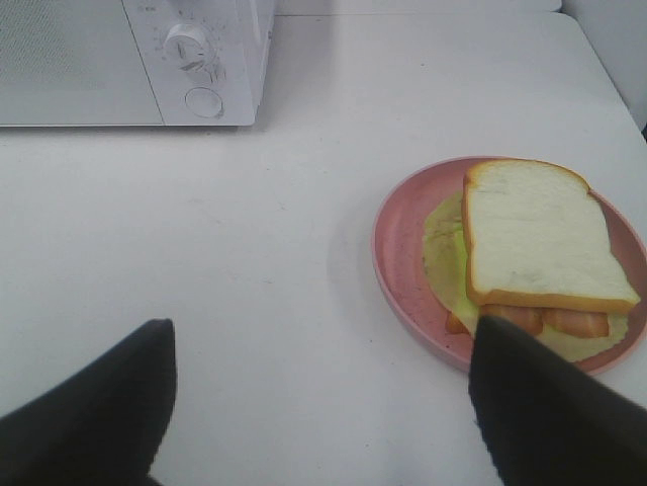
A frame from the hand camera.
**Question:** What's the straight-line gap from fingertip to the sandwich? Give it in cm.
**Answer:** 28.8

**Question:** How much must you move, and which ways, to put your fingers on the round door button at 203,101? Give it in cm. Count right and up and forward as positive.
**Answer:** (-10.8, 0.8, 40.5)

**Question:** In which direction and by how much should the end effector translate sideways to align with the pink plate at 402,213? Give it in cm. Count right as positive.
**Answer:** 7.8

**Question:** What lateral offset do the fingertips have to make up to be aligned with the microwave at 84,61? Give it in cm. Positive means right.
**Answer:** -20.9

